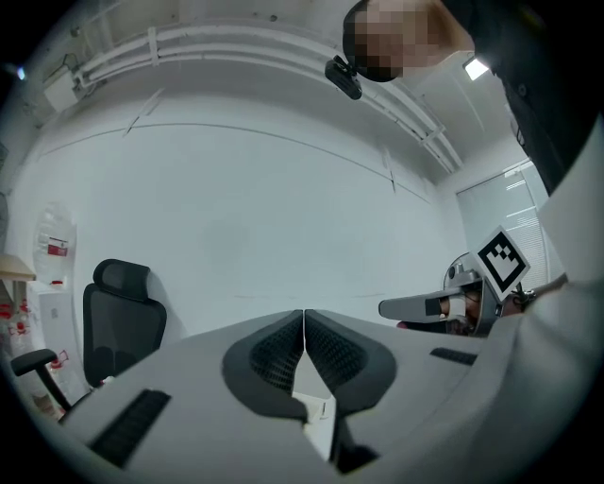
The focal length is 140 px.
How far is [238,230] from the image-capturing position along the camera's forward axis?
0.691m

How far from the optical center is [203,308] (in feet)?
1.825

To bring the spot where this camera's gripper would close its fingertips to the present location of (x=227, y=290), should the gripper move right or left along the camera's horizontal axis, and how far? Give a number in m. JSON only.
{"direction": "left", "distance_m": 0.363}

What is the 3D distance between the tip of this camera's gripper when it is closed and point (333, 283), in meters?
0.734

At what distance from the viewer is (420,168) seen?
5.362 ft

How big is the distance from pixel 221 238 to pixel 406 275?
1360 millimetres

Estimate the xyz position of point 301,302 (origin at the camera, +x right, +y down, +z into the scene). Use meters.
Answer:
(-0.004, 0.326, 0.715)

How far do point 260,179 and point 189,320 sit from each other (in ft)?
2.775

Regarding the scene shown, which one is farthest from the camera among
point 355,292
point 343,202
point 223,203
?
point 343,202

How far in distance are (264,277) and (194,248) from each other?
37.9 centimetres

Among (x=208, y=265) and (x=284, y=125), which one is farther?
(x=284, y=125)

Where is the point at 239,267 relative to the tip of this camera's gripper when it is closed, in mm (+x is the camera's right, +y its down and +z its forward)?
(-316, 77, 545)

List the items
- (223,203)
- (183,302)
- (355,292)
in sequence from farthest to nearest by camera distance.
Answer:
(355,292) → (223,203) → (183,302)

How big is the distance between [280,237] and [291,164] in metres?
0.515

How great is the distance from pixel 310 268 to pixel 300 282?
93mm

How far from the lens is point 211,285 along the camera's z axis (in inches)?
23.36

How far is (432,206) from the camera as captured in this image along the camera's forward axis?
1485mm

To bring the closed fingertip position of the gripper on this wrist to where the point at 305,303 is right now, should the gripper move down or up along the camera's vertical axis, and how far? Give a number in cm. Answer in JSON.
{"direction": "down", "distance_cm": 28.0}

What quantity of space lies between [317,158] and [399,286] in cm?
118.0

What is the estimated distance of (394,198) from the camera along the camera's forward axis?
3.875ft

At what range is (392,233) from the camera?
1.058 meters

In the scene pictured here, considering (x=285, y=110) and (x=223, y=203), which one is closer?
(x=223, y=203)

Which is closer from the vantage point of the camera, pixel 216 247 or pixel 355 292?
pixel 216 247

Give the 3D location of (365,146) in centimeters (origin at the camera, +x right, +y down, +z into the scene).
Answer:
(65.0, -97.0, 123.5)

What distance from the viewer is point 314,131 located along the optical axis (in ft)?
3.407

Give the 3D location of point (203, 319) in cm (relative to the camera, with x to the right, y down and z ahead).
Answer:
(-46.9, 37.3, 54.3)

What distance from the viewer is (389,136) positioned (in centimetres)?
153.8
